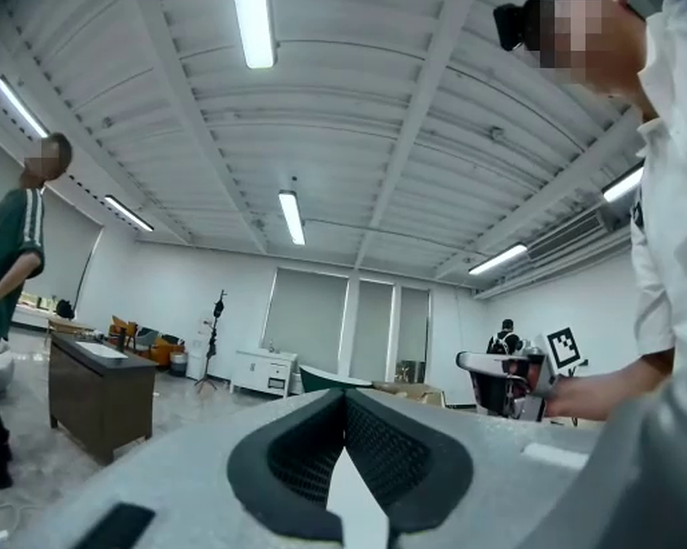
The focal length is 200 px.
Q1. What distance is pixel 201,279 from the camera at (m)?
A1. 3.94 m

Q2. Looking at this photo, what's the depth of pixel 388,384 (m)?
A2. 2.94 m

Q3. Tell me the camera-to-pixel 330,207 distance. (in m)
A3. 2.79 m

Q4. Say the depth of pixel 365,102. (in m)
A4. 1.38 m

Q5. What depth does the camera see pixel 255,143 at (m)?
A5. 1.83 m

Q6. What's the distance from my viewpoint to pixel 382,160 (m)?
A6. 1.95 m

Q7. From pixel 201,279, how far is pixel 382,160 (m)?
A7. 4.25 m

